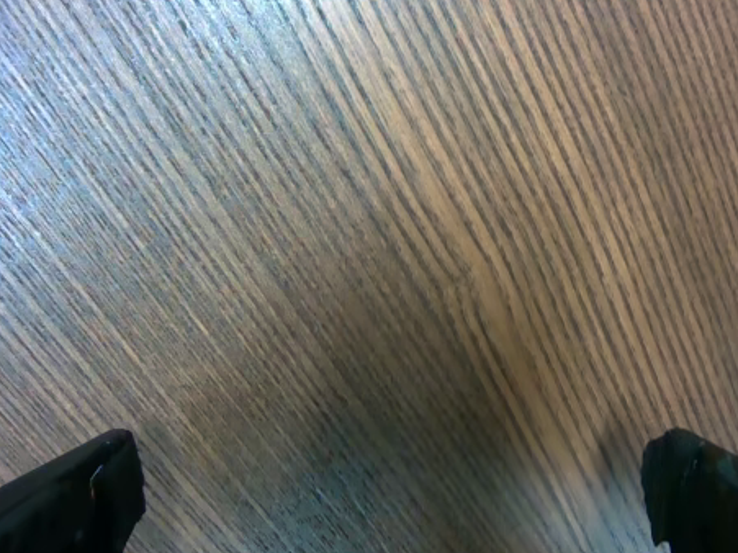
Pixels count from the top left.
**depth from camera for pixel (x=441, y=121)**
0.101 m

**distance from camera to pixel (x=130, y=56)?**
0.097 m

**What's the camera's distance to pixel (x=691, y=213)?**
0.107 m

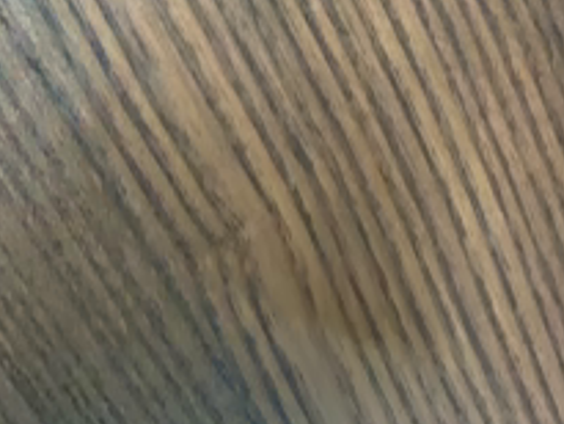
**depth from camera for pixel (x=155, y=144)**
0.107 m

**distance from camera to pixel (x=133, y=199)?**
0.108 m

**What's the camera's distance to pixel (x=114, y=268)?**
0.109 m

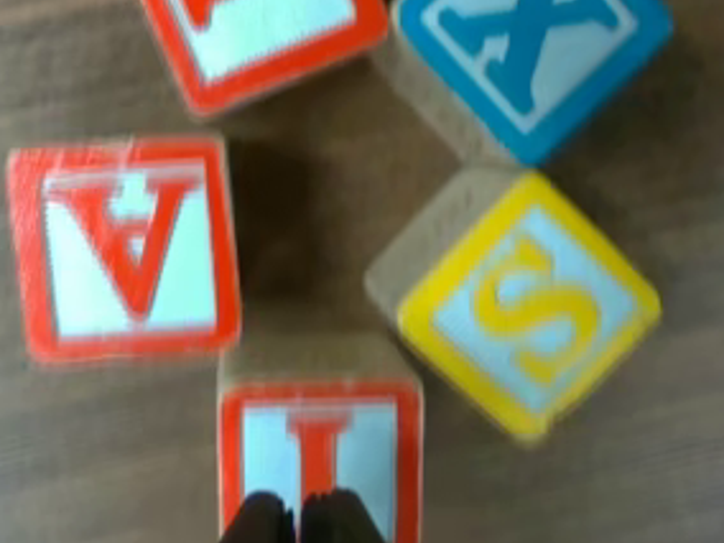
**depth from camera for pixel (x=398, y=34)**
0.114 m

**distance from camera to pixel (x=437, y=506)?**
0.158 m

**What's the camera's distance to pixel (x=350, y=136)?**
0.144 m

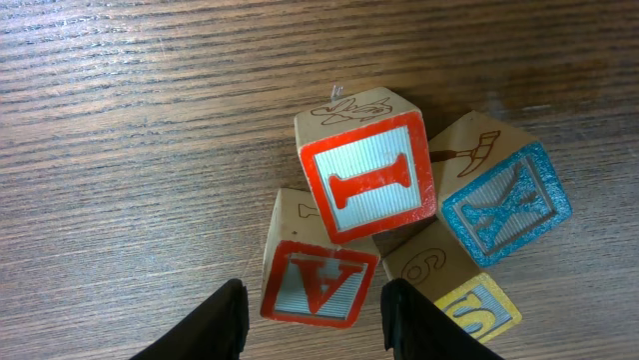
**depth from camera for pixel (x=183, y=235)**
0.117 m

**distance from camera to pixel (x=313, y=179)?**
0.078 m

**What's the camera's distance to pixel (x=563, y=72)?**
0.104 m

